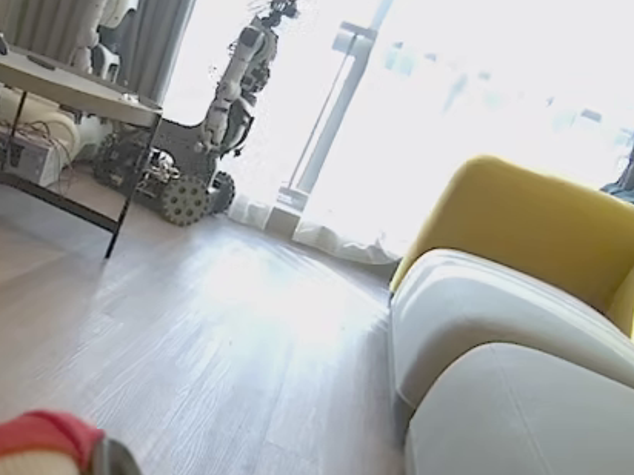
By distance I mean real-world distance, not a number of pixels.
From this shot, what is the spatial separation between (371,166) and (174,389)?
8.284ft

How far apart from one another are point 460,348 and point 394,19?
8.101 feet

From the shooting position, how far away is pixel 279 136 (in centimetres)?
405.3

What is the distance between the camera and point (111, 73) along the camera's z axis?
11.757ft

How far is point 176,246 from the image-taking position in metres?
2.96

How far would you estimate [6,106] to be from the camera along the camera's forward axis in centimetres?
277.6

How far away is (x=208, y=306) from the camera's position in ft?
7.73

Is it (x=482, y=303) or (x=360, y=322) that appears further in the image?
(x=360, y=322)

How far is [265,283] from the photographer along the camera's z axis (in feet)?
9.64

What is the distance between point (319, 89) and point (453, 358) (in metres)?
2.40

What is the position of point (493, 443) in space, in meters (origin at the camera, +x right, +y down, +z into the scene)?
(0.253, 0.309, 1.241)

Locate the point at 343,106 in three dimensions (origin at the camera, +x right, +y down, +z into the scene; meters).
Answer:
(0.104, -0.618, 4.025)

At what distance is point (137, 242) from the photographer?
2.79 m

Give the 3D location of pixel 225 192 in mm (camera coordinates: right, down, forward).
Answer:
(-426, -213, 3744)

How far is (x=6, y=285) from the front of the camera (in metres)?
1.83

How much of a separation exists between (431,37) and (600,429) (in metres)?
2.97

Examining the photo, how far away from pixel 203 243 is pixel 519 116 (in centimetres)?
160.3

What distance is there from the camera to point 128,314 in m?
2.01

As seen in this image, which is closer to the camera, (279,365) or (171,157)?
(279,365)

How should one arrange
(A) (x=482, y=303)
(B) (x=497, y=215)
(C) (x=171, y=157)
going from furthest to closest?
(C) (x=171, y=157)
(B) (x=497, y=215)
(A) (x=482, y=303)

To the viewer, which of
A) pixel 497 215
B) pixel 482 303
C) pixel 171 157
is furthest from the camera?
pixel 171 157

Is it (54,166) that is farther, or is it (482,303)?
(54,166)

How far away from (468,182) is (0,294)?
1791 millimetres
